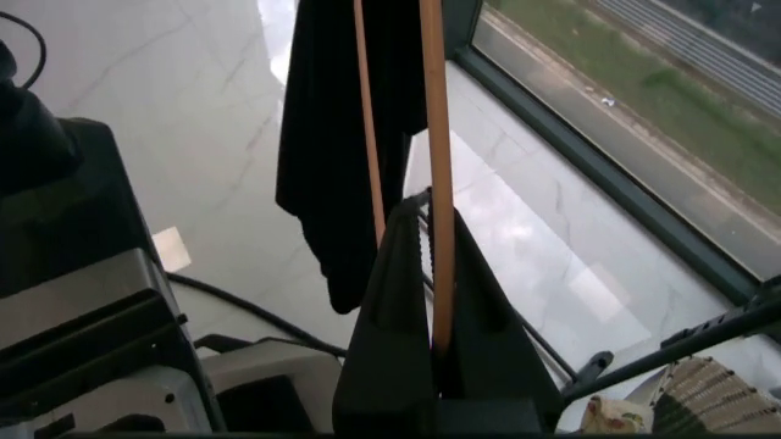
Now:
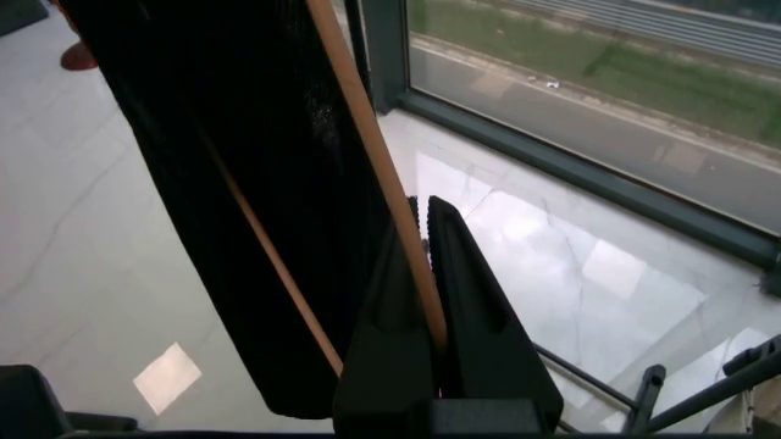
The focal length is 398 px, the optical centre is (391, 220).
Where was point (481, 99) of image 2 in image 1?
[535, 88]
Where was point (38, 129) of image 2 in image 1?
out of view
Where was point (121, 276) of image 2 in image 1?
[159, 139]
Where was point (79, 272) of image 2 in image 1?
[123, 124]
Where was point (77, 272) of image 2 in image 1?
[121, 124]
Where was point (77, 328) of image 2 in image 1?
hidden
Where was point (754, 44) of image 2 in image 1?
out of view
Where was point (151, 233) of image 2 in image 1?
[196, 112]
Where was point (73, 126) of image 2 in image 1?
out of view
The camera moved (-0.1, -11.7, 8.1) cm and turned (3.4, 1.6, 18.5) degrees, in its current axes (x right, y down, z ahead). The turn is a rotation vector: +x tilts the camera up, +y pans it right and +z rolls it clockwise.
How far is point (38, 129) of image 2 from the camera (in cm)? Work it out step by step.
Match in image 1: out of view, so can't triangulate
Depth by eye ≈ 192.1 cm
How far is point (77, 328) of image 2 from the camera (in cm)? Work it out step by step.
Match in image 1: hidden, so can't triangulate
Depth by eye ≈ 128.2 cm
